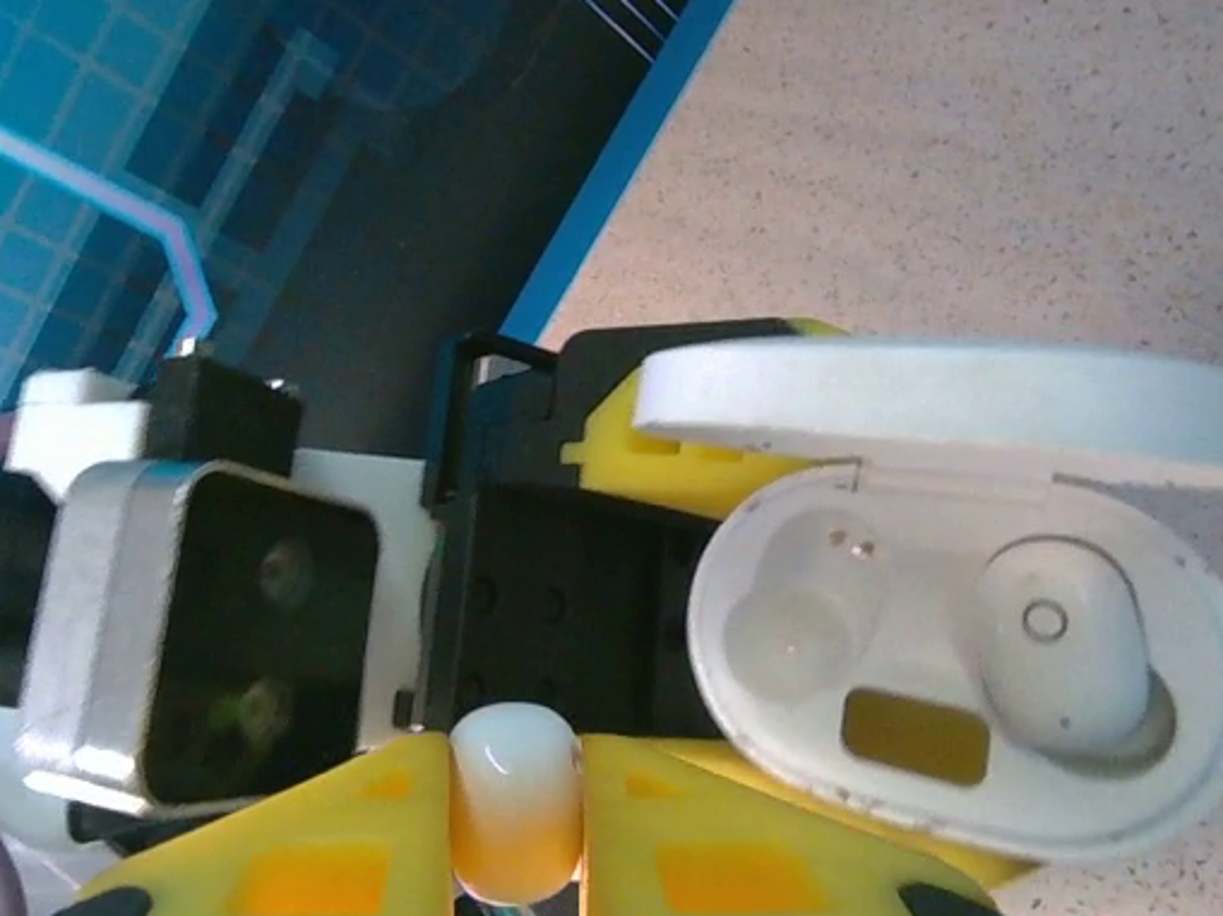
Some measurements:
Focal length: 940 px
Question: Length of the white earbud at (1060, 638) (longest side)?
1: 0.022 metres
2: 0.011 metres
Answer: 1

